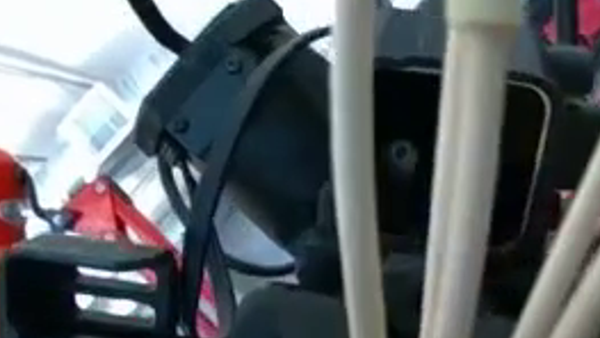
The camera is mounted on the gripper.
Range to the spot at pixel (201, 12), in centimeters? Its depth is about 379.3 centimeters.
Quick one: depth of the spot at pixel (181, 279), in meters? Depth: 0.180 meters.
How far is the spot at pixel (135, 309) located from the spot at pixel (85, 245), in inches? Straight line: 0.8 inches.
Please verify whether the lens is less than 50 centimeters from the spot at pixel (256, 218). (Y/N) Y
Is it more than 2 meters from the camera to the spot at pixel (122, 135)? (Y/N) Y
